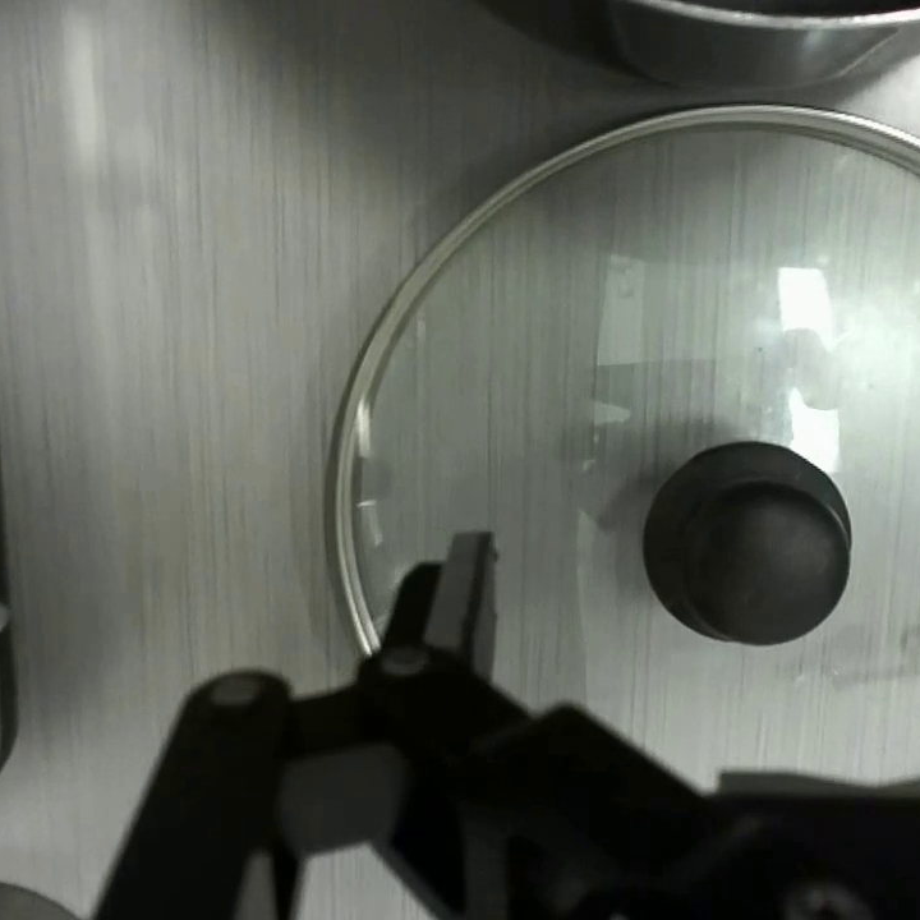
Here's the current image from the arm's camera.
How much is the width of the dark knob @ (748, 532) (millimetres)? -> The dark knob @ (748, 532): about 58 mm.
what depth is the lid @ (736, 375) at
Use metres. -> Close to 0.302 m.
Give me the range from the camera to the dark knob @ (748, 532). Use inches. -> Close to 10.2 in.
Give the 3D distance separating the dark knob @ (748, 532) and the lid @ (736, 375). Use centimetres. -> About 6.4 cm, straight-line.
